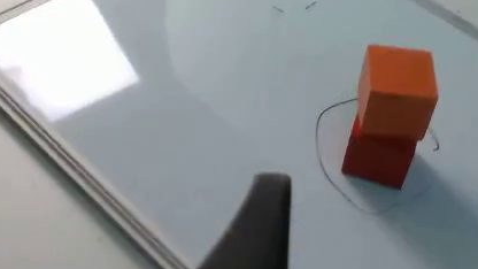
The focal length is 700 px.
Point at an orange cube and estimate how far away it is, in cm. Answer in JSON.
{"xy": [399, 91], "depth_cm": 48.7}
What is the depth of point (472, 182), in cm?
56.6
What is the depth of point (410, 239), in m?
0.519
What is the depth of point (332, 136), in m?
0.581
